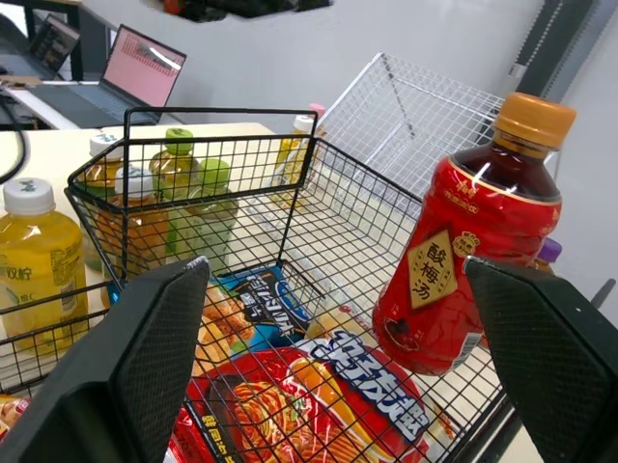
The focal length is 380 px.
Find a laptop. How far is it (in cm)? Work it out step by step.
Position in the image: (142, 68)
Edge pixels: (68, 118), (168, 47)
Apparent size = √((168 − 68)² + (118 − 47)²) = 123 px
Physical size ≈ 36.0 cm
Distance from the camera = focal length × physical size / apparent size = 380 × 36.0 / 123 = 111.2 cm
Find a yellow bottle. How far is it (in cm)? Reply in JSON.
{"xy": [42, 259], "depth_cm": 28.7}
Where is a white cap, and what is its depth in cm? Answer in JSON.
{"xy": [29, 197], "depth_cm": 27.8}
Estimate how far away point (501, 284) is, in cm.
8.7
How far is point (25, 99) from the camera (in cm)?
102.0
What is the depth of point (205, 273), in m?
0.098
